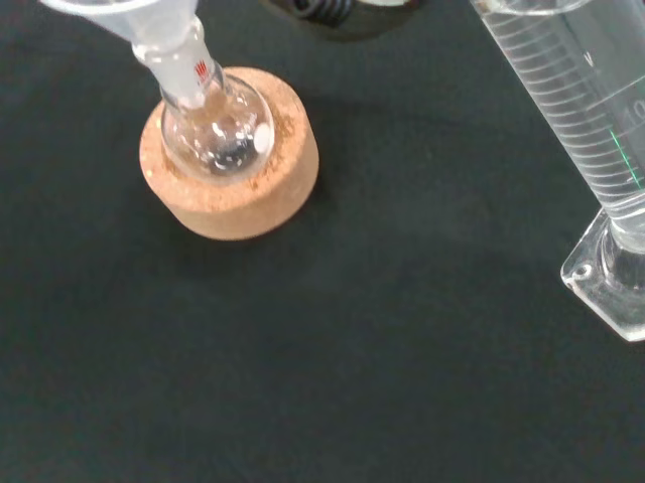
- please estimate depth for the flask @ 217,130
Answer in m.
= 0.258
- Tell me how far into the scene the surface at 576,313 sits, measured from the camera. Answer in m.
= 0.251
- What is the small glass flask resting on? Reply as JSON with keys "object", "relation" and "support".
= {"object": "small glass flask", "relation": "on", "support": "cork ring"}
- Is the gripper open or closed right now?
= I can't tell, since no gripper fingers are clearly visible in the photo.
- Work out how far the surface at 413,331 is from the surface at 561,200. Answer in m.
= 0.088
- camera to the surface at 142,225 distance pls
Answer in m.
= 0.303
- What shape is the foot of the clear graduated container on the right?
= flat and angular, with straight edges
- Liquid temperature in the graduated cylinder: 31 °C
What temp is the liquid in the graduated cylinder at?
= The liquid in the graduated cylinder is at 31 °C.
